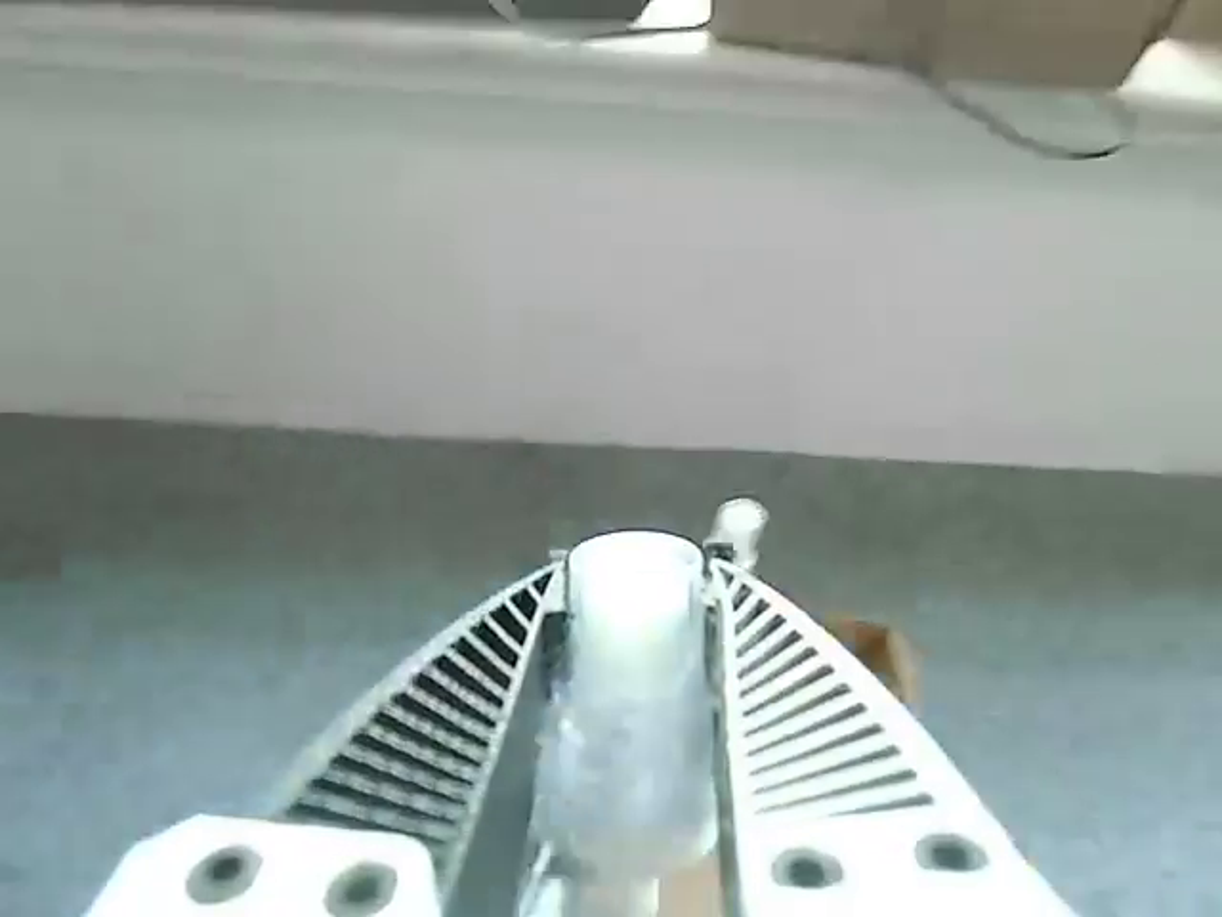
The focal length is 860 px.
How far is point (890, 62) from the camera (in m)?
0.379
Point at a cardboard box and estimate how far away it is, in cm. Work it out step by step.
Position in the image: (1033, 42)
Edge pixels: (736, 43), (1148, 43)
Apparent size = 1148 − 736 = 412 px
True size ≈ 16.7 cm
Distance = focal length × true size / apparent size = 860 × 16.7 / 412 = 34.9 cm
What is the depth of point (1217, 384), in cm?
54.1
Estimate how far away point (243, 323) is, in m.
0.528
